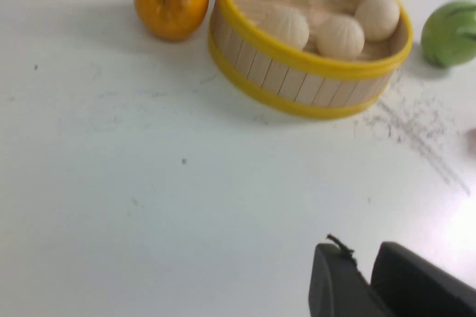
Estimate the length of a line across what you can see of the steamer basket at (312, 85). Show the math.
Actual size ≈ 19.8 cm
Opposite edges: (213, 59), (405, 59)
Apparent size = 405 - 213 = 192 px
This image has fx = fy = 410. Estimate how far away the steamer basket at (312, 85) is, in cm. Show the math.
Depth = focal length · actual size / apparent size = 410 · 19.8 / 192 = 42.3 cm
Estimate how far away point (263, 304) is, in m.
0.309
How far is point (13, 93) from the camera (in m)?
0.390
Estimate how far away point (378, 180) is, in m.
0.407
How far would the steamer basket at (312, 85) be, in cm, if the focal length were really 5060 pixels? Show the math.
Depth = focal length · actual size / apparent size = 5060 · 19.8 / 192 = 521.8 cm
